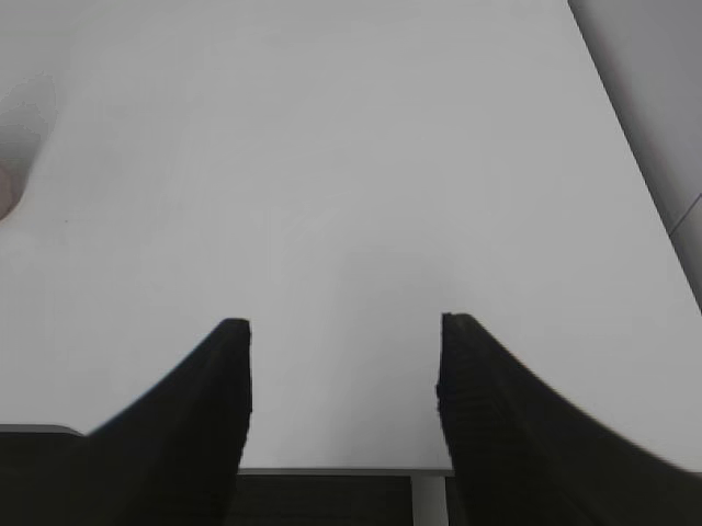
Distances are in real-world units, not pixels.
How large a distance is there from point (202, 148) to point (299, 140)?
8.9 centimetres

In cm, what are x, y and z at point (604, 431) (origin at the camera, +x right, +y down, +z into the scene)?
(3.5, 2.6, 7.6)

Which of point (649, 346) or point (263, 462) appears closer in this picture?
point (263, 462)

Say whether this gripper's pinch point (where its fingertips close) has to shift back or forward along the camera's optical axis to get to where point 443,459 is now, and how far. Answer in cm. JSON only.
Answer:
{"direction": "forward", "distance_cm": 21.5}

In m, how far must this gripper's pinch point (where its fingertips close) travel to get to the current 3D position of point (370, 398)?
0.249

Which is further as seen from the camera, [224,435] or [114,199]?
[114,199]

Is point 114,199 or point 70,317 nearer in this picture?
point 70,317

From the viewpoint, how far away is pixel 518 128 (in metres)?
0.522

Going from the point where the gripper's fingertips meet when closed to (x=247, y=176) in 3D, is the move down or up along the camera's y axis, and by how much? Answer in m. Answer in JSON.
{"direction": "up", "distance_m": 0.084}

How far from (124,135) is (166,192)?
85mm

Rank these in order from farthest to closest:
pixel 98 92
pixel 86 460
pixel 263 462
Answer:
1. pixel 98 92
2. pixel 263 462
3. pixel 86 460

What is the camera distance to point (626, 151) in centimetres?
50.6

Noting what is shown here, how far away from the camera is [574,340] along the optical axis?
387 mm

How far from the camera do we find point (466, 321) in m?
0.114

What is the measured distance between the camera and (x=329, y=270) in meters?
0.417

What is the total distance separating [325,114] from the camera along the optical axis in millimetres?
526

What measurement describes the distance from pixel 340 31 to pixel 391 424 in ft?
1.465

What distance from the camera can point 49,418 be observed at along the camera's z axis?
1.123 ft

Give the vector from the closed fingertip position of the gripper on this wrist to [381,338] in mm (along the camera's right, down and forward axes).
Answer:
(21, 42, 263)

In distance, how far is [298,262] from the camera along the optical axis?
1.379 ft

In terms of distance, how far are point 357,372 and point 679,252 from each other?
300 millimetres

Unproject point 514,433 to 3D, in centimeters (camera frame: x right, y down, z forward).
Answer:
(2.2, 2.7, 7.5)

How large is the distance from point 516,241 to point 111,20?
50.2 centimetres

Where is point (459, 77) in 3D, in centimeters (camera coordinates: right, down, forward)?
(11.1, -17.5, 56.8)

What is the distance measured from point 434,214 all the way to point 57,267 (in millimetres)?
299

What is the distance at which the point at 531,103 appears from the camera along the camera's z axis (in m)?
0.546

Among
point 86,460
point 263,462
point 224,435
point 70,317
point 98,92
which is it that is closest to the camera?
point 86,460
